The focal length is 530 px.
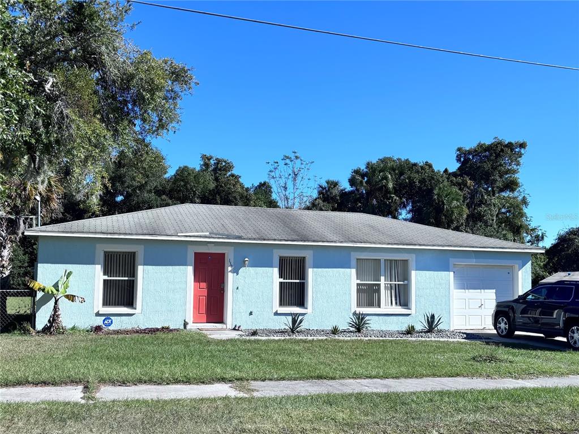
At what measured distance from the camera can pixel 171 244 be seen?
15.1 m

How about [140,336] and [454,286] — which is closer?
[140,336]

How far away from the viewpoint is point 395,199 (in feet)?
126

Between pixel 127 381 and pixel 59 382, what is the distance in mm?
973

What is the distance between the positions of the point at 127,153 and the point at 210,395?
1139cm

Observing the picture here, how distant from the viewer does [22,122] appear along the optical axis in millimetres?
12714

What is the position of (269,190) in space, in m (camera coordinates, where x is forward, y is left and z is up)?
(42.34, 1.61, 2.06)

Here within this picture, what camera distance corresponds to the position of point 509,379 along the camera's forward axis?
927 cm

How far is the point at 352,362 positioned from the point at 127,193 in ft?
93.8

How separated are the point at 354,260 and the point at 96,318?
7686 mm

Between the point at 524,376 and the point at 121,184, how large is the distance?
30451 millimetres

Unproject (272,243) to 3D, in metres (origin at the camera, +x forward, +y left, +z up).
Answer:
(15.83, 0.50, -0.79)

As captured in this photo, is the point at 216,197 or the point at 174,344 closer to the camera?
the point at 174,344

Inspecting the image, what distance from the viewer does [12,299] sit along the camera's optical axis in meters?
26.7

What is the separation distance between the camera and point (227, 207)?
64.2 ft

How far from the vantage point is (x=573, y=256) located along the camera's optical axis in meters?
37.3

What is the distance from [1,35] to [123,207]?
92.8ft

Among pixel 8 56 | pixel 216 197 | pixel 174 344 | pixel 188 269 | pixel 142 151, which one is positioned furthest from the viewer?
pixel 216 197

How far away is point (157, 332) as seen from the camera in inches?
550

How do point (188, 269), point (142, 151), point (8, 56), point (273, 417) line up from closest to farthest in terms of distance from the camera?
point (273, 417) → point (8, 56) → point (188, 269) → point (142, 151)

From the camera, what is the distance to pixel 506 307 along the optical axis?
609 inches

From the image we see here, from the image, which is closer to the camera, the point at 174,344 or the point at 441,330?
the point at 174,344

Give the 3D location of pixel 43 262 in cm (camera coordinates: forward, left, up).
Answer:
(1400, 644, -120)
